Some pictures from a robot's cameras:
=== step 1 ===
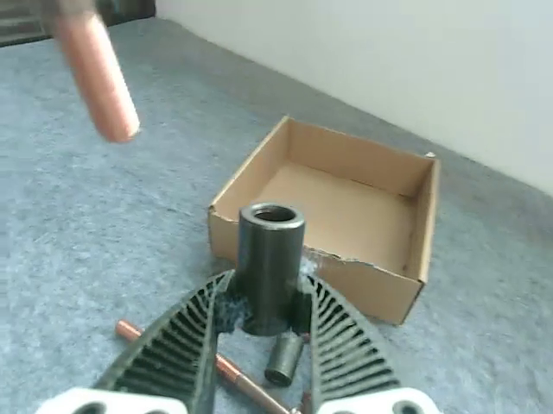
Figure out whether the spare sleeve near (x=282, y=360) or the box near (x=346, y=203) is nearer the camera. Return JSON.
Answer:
{"value": "spare sleeve"}
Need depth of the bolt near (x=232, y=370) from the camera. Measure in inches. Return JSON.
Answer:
{"value_in": 9.2}
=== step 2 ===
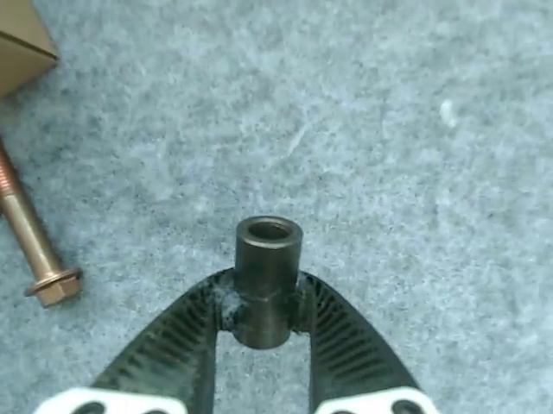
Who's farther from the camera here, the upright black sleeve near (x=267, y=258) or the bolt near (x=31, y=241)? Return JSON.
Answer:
{"value": "bolt"}
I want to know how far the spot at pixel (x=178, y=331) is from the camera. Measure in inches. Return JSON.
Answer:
{"value_in": 3.6}
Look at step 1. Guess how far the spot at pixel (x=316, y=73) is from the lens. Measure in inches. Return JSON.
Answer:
{"value_in": 21.4}
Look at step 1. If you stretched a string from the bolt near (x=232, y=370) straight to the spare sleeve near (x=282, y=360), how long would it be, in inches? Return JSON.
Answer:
{"value_in": 1.2}
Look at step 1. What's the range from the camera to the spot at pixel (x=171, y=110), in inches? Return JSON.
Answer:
{"value_in": 18.4}
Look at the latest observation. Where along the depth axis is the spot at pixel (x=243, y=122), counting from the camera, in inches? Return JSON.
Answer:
{"value_in": 5.7}
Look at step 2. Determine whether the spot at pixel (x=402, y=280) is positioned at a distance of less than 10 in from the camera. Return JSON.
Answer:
{"value": true}
